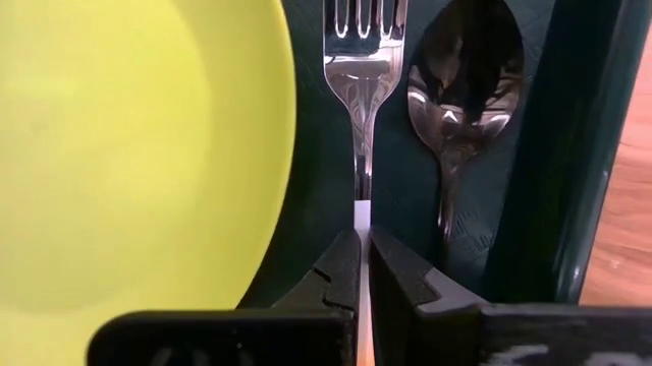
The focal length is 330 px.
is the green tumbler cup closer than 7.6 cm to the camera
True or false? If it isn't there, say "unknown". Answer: unknown
In this picture, how far from the camera is the silver spoon (cm)? Just the number. If it isn't there, say "unknown". Answer: 11.7
Can you tell how far the fork is from the camera (cm)? Just the number. If it isn't there, say "unknown". Answer: 10.0
